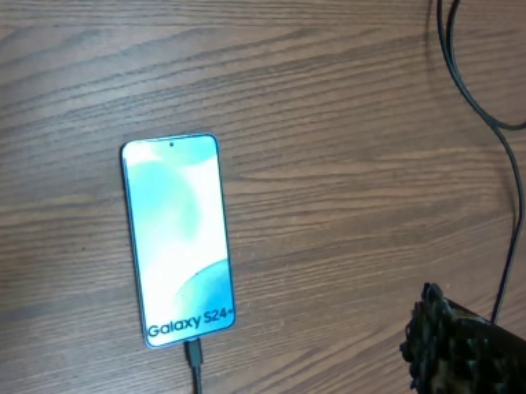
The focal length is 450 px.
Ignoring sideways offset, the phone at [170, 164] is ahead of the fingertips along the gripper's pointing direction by 0.23 m.
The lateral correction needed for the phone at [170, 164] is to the left.
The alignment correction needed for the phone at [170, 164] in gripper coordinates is 0.03 m left and 0.08 m down.
